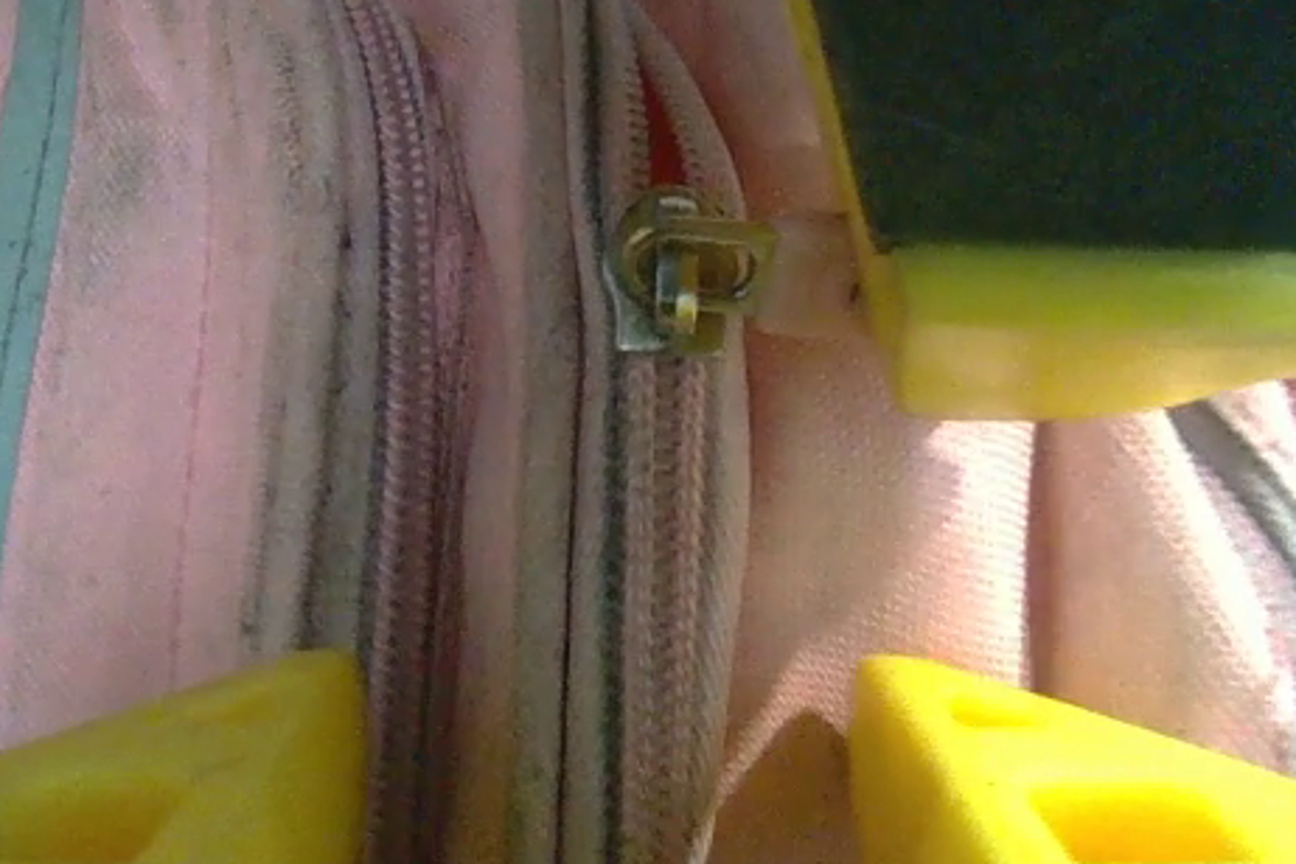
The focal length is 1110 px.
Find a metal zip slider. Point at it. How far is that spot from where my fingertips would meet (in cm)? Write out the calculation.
Where the fingertips would meet: pixel (603, 710), depth ≈ 9.4 cm
Metal zip slider: pixel (683, 270), depth ≈ 8.1 cm
Forward = object depth − fingertip depth = 8.1 − 9.4 = -1.3 cm
Right of the fingertips ≈ 0.6 cm
Down from the fingertips ≈ -3.7 cm
Total distance = √(forward² + right² + down²) = √((-1.3)² + 0.6² + (-3.7)²) = 4.0 cm
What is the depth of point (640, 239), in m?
0.082
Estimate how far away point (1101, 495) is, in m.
0.093
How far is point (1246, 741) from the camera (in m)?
0.087
